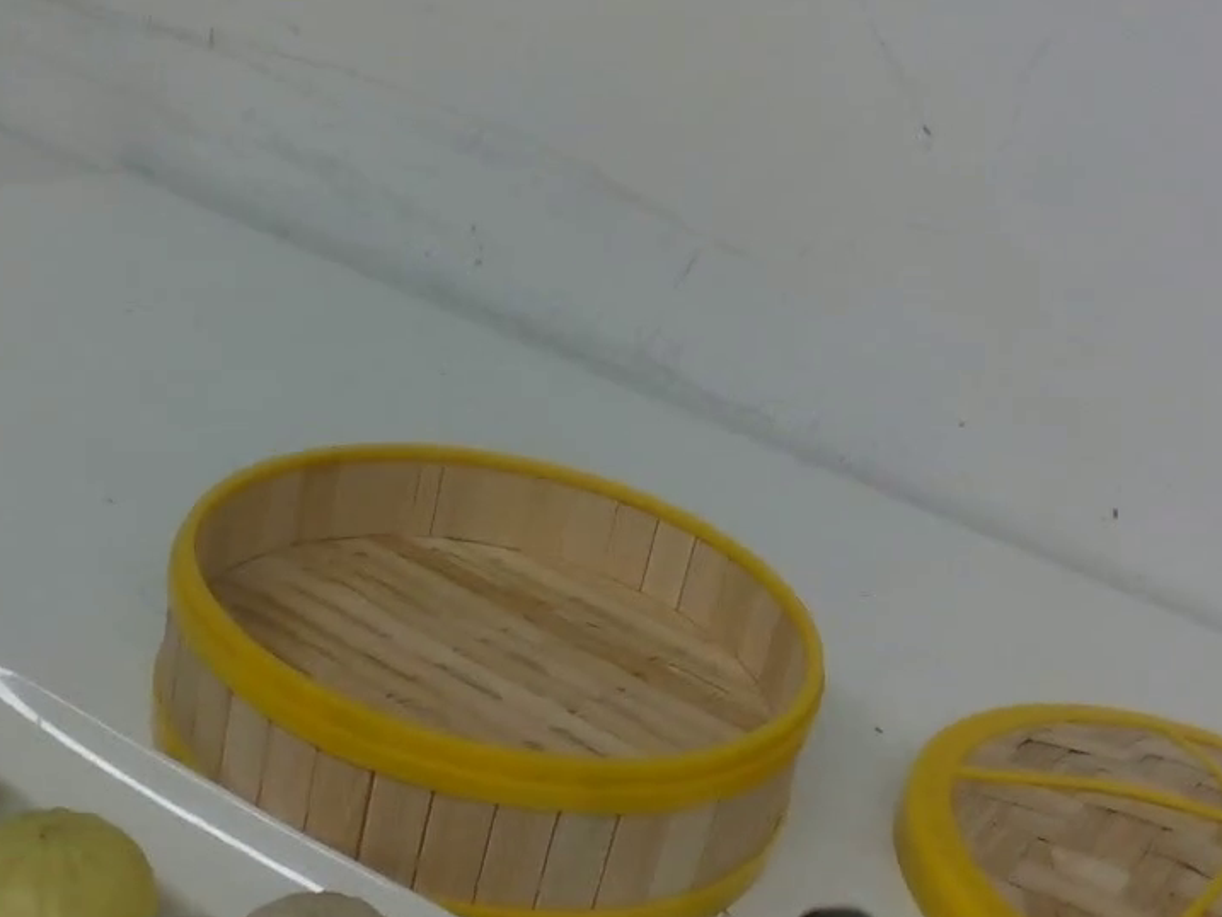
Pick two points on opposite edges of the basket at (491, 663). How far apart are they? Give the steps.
Actual span ~ 22.6 cm
Edge pixels: (200, 503), (774, 834)
Span in pixels = sqrt((774 - 200)**2 + (834 - 503)**2) = 663 px
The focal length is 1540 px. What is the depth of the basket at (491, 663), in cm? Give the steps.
Depth = focal length * actual span / span in pixels = 1540 * 22.6 / 663 = 52.5 cm
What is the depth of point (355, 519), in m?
0.616
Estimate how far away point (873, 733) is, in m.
0.611
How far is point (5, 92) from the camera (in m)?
1.251
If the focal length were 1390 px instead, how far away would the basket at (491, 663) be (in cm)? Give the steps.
Depth = focal length * actual span / span in pixels = 1390 * 22.6 / 663 = 47.4 cm
